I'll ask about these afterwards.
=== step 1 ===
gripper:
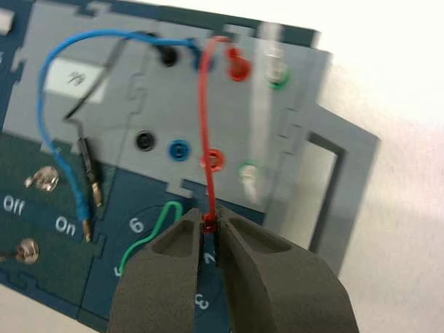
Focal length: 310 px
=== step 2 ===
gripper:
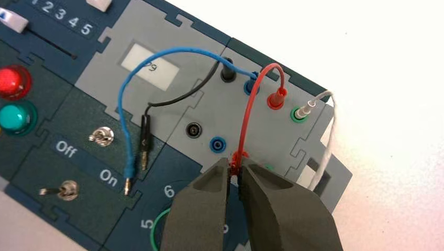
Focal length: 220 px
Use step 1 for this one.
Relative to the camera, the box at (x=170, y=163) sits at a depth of 19.4 centimeters.
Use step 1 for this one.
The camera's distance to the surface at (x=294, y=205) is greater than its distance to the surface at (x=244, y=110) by 7.8 centimeters.
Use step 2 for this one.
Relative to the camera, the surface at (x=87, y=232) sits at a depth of 18.4 centimeters.
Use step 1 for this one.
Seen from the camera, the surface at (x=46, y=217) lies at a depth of 20.8 centimeters.
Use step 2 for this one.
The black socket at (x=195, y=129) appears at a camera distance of 18.8 centimeters.
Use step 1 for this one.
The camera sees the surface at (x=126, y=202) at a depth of 19.9 centimeters.
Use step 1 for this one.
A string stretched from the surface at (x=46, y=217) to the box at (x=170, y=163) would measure 10.0 centimeters.
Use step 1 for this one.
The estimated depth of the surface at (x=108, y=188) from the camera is 20.1 centimeters.
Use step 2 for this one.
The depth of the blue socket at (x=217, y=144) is 18.8 centimeters.
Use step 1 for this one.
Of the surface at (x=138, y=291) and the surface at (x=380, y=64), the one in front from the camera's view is the surface at (x=138, y=291).
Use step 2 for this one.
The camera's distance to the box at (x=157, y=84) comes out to 19.6 centimeters.
